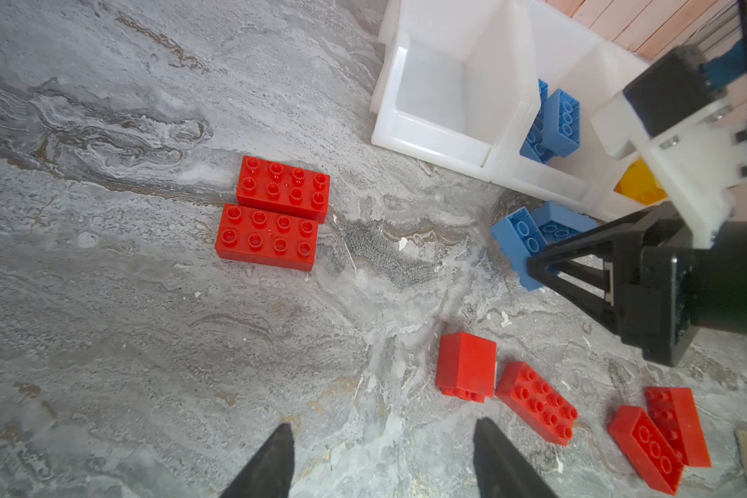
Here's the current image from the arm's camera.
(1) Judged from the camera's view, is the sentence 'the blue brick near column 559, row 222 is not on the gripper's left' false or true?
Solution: true
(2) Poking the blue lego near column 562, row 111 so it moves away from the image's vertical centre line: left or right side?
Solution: left
